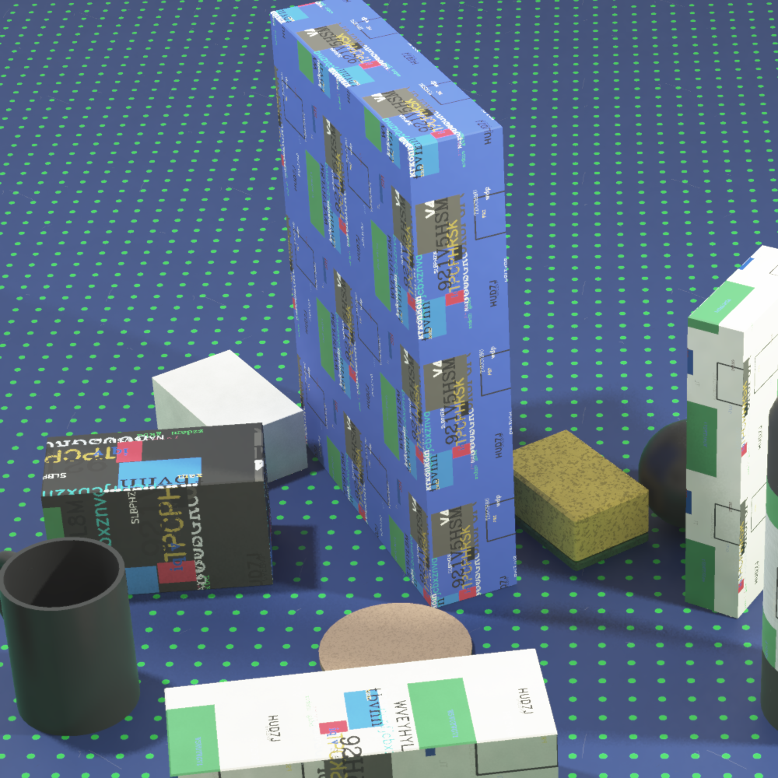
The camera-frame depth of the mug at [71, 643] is 1.45 m.
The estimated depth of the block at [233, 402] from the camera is 1.69 m.
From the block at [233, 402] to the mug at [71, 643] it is 0.28 m.
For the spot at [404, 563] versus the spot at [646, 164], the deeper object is the spot at [646, 164].
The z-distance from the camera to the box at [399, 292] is 1.48 m.
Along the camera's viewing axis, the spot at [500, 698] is 1.37 m out.
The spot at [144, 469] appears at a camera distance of 1.57 m.
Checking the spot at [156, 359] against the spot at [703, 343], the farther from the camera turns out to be the spot at [156, 359].
